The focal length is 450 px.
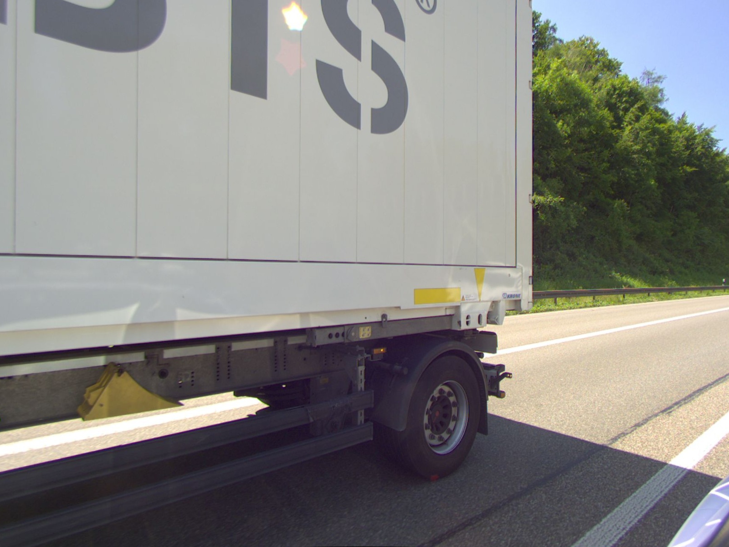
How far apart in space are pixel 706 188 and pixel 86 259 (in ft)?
276

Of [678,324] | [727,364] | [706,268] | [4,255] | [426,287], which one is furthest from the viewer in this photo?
[706,268]

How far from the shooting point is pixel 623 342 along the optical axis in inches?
387

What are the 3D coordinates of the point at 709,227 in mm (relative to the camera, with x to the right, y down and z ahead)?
(45117, -5795, 59357)

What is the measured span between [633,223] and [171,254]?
176 ft

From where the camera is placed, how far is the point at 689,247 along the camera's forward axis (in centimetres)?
5519

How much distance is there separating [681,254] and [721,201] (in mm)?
21308

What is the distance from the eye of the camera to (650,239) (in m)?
51.8

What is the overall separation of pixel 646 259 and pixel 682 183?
21.3 meters

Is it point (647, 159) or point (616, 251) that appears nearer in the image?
point (616, 251)

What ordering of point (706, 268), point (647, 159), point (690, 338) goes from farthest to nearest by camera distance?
1. point (706, 268)
2. point (647, 159)
3. point (690, 338)

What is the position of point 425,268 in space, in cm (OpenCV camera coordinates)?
(41, -3, 309)

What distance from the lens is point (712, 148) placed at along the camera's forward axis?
216ft

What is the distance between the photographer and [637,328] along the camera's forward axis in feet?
39.9

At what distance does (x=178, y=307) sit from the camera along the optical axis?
201 cm

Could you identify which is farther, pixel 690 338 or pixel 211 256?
pixel 690 338

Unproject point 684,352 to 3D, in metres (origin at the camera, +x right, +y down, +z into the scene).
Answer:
(6.06, 1.44, 8.62)

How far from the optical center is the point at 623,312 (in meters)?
17.4

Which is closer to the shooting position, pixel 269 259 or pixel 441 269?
pixel 269 259

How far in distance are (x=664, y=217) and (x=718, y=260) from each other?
518 inches

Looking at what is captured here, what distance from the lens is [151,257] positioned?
1918 millimetres

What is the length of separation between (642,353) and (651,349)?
584mm

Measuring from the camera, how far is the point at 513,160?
380 cm
